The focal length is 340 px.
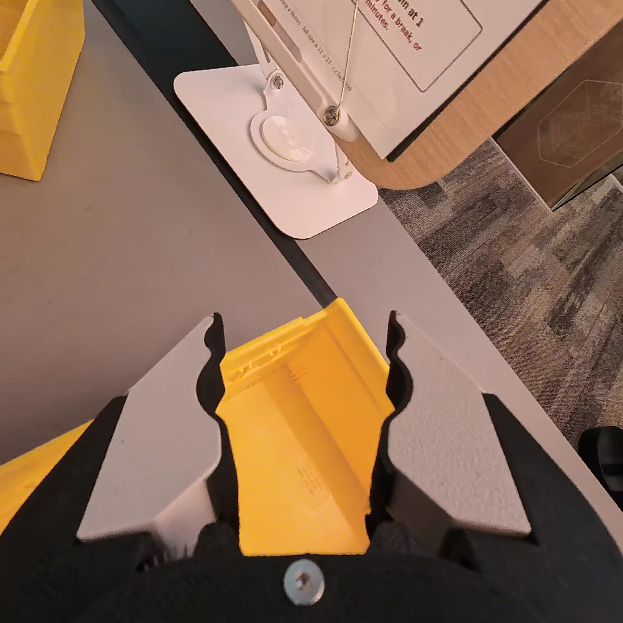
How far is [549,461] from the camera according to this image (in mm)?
70

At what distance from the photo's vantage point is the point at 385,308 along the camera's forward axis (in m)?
0.386

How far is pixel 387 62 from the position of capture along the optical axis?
232mm

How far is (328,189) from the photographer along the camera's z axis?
41.8 centimetres

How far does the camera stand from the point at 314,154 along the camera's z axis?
0.428 metres

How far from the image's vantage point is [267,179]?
1.267 ft

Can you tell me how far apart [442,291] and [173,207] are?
0.319 meters

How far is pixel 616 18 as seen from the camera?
0.183 m

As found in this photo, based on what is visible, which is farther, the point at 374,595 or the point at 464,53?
the point at 464,53

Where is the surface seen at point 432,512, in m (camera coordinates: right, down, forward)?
(0.023, 0.038, 0.061)

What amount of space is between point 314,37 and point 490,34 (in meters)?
0.110

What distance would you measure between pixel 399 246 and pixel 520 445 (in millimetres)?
383

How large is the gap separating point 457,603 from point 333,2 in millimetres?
306

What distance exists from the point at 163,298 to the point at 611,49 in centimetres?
255.9

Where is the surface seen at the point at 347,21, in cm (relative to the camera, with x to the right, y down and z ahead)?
(2.3, -18.2, 23.7)

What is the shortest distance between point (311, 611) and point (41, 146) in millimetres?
354

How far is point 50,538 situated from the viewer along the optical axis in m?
0.056

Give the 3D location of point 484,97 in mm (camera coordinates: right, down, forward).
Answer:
(102, -124, 216)

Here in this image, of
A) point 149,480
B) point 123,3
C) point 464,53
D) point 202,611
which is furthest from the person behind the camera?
point 123,3

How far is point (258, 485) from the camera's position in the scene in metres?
0.253

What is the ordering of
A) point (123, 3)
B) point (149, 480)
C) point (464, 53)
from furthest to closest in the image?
point (123, 3) → point (464, 53) → point (149, 480)

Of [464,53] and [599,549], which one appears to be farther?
[464,53]
